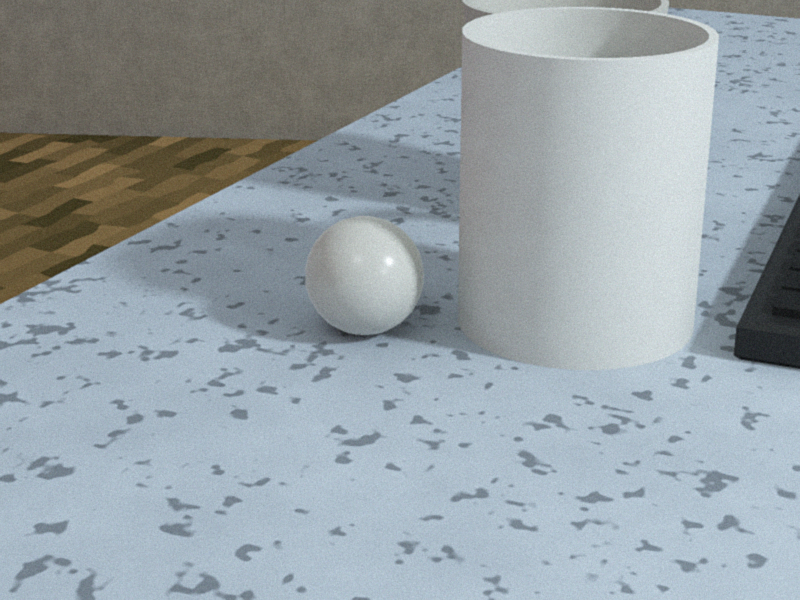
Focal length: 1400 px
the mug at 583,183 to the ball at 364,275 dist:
77 millimetres
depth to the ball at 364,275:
451 millimetres
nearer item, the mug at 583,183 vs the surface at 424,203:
The mug at 583,183
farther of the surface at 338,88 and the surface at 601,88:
The surface at 338,88
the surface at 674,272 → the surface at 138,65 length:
3210 millimetres
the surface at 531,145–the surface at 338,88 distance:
3108 millimetres
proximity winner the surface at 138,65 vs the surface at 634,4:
The surface at 634,4
